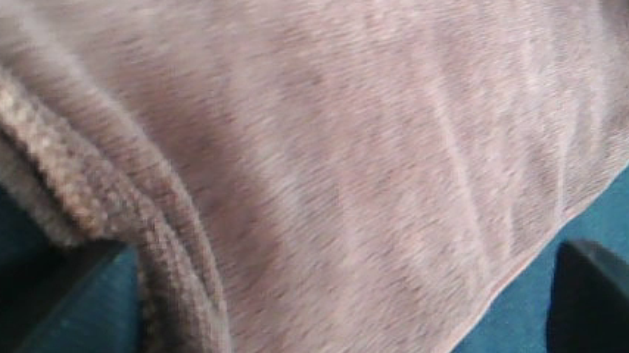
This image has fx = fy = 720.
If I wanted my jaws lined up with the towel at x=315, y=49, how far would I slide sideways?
Left: 5 mm.
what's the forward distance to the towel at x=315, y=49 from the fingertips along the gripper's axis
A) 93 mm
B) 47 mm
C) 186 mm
B
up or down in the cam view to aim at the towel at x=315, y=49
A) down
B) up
B
